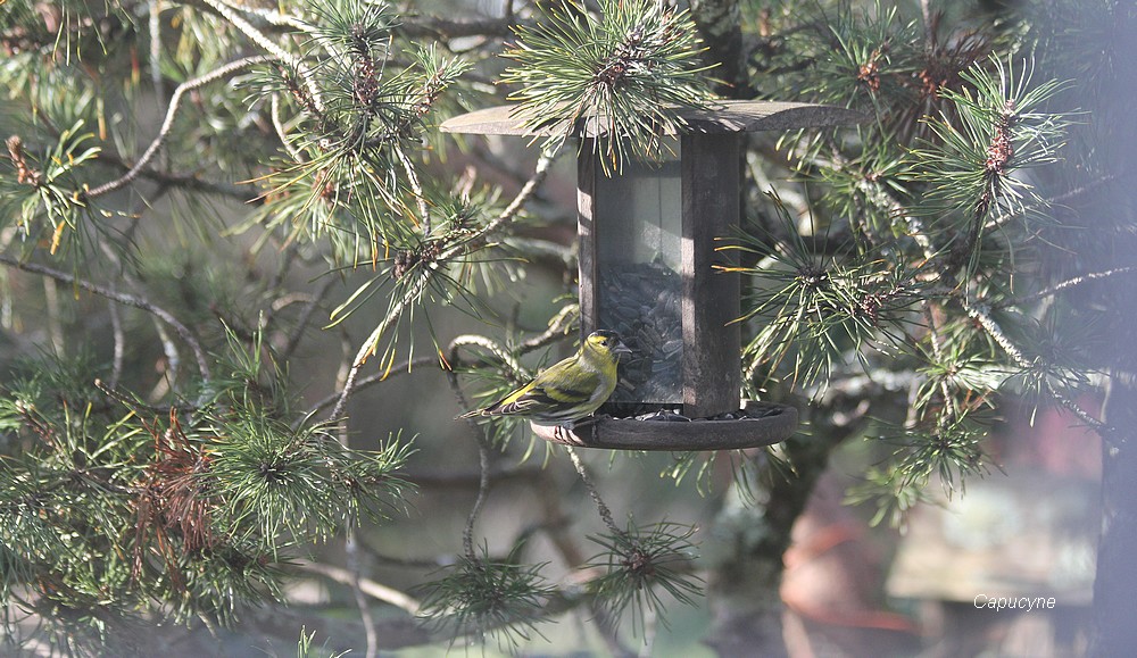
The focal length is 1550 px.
the small bird at pixel <565, 384> breadth:
1.6 inches
the feeder base long side:
6.5 inches
estimated 3D distance, the feeder base at pixel <681, 431> to the small bird at pixel <565, 384>:
3.8 inches
bigger in real life the feeder roof or the small bird at pixel <565, 384>:
the feeder roof
estimated depth of the small bird at pixel <565, 384>:
41.1 inches
